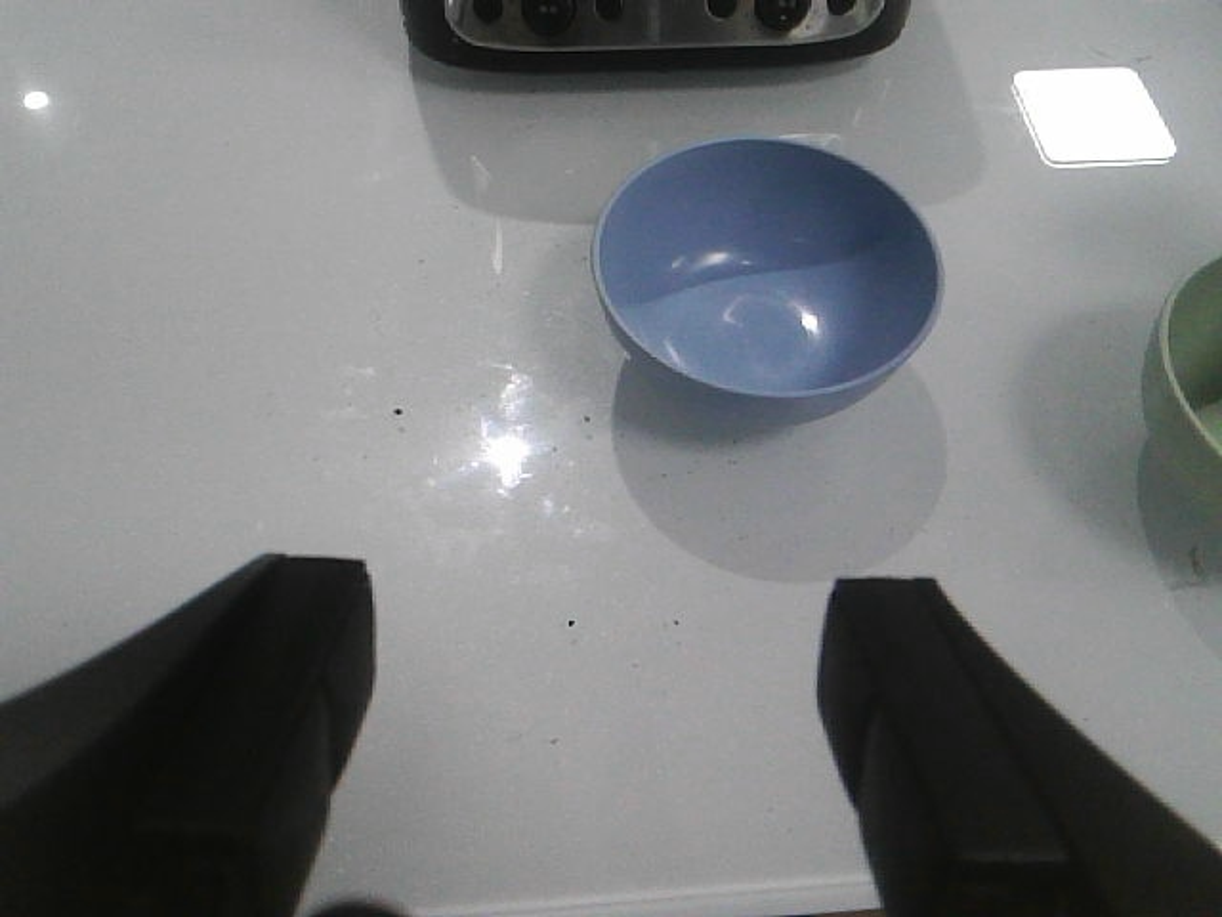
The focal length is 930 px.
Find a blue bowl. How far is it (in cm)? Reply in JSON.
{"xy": [760, 266], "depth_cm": 42.5}
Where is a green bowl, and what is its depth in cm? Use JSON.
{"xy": [1169, 390], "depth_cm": 32.6}
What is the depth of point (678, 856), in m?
0.30
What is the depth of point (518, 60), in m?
0.49
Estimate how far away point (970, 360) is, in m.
0.41
